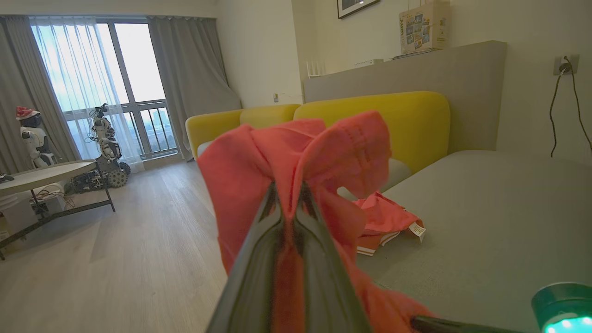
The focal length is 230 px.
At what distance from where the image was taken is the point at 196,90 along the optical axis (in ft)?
10.758

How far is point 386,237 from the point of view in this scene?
20.35 inches

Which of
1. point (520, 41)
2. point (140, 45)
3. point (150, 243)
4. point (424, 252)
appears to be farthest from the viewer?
point (140, 45)

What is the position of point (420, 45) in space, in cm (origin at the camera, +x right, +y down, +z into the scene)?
(79.9, -71.8, 139.6)

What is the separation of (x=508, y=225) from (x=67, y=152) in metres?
3.765

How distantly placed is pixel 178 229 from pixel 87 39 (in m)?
2.875

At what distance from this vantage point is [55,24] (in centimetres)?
244.1

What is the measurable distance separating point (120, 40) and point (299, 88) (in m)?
2.577

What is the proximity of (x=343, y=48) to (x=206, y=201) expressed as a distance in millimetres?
1814

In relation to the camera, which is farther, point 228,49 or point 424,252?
point 228,49

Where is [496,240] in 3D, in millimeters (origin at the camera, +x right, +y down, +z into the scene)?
(439, 177, 470)

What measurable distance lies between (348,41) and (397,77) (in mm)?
823

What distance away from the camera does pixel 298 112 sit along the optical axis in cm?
194.2

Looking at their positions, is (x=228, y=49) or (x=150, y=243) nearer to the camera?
(x=150, y=243)

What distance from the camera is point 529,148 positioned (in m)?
1.102

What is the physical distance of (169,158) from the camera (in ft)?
10.788

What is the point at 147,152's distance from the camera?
326.8 centimetres

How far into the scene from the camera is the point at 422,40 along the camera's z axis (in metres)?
1.382

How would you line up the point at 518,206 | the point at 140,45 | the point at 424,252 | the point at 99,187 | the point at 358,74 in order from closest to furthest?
the point at 424,252, the point at 518,206, the point at 358,74, the point at 99,187, the point at 140,45

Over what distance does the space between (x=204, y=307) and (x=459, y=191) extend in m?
0.999

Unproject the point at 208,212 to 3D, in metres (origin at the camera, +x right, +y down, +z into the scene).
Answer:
(-0.620, 0.388, 1.642)

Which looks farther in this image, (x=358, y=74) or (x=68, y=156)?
(x=68, y=156)

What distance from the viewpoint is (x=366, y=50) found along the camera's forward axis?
1899mm
